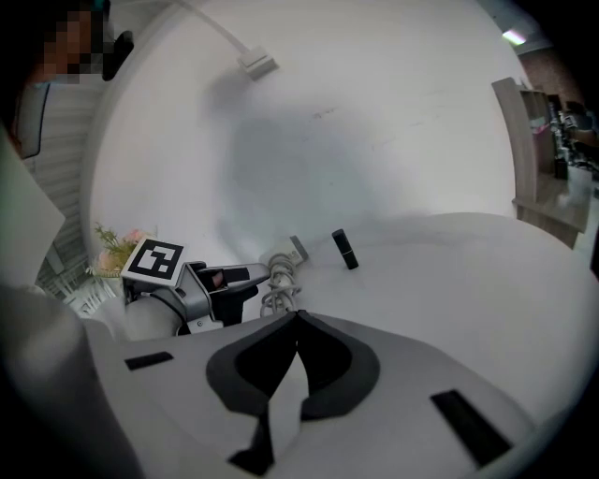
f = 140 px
which nearer the surface at <325, 299> vs the surface at <293, 181>	the surface at <325, 299>
farther from camera (the surface at <176, 321> vs the surface at <217, 318>)	the surface at <217, 318>
camera range to the surface at <230, 276>	17 cm
est. distance the surface at <300, 236> to the surface at <293, 181>	17 cm
spatial distance the surface at <217, 318> to the surface at <230, 276>	6 cm
camera-to-surface at <289, 164> distance	37 cm
the surface at <300, 236> depth from viewpoint	45 cm
